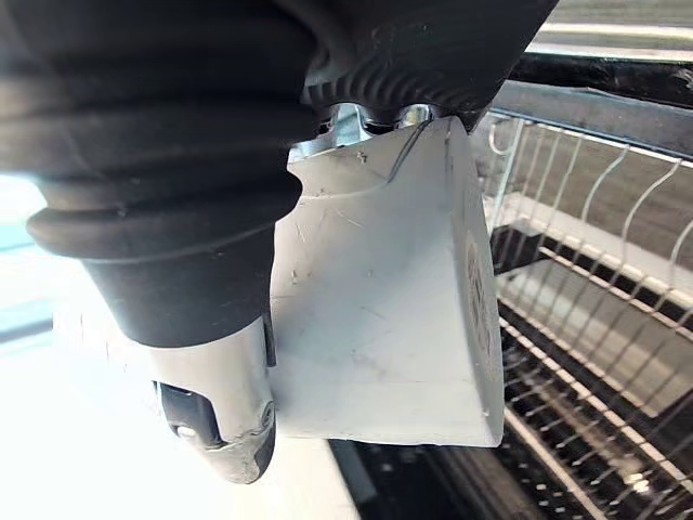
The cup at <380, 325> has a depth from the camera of 7.7 cm.
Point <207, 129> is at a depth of 4.4 cm.
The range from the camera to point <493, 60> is 6.9 cm.
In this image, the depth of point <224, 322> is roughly 6.4 cm.
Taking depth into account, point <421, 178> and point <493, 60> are 2.7 cm apart.
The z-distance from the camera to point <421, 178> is 7.9 cm.
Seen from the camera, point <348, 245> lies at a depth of 7.7 cm.
